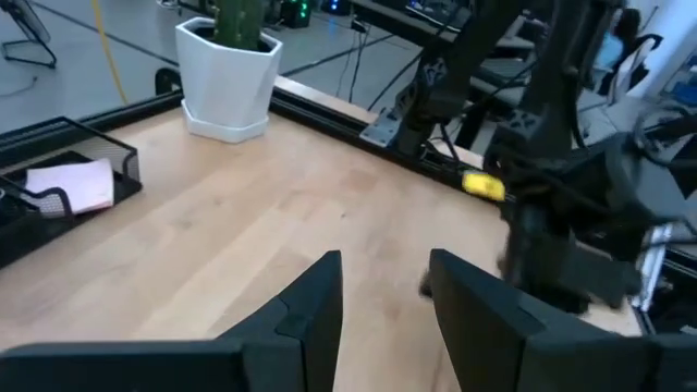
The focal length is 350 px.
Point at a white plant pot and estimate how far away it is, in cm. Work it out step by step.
Pixel: (229, 75)
Edge pixels: (180, 72), (271, 91)
Apparent size = sqrt((271 - 180)^2 + (91 - 72)^2) = 93 px
Real size: about 12.8 cm
Distance = focal length * real size / apparent size = 350 * 12.8 / 93 = 48.2 cm
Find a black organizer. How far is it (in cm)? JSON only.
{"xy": [29, 227], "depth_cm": 29.2}
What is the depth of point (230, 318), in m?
0.304
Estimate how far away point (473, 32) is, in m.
0.445
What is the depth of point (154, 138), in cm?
48.7
